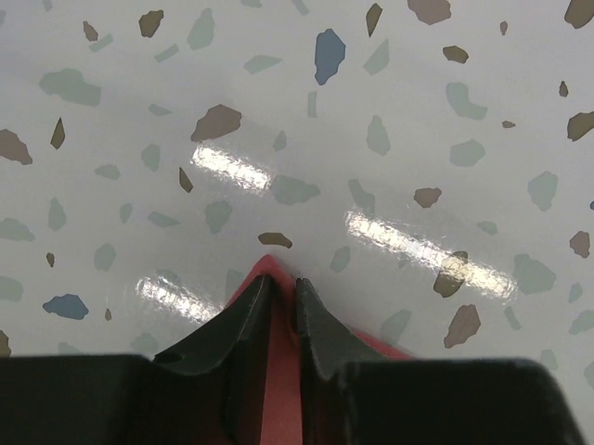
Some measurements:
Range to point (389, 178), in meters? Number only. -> 0.148
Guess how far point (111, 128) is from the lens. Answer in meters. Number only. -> 0.151
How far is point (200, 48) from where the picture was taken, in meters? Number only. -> 0.147
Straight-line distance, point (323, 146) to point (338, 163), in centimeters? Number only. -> 0.9
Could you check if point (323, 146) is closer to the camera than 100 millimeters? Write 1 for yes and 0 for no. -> 0
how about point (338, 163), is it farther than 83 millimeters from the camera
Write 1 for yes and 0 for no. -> 1
